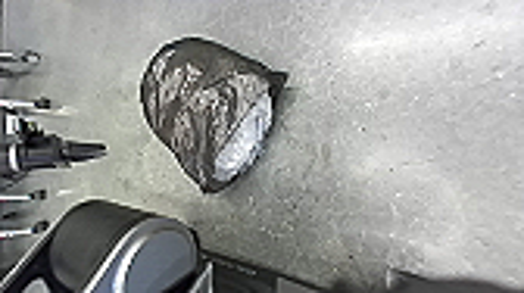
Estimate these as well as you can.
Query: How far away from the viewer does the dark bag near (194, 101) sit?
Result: 24 in.
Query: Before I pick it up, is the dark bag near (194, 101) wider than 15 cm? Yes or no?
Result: Yes.
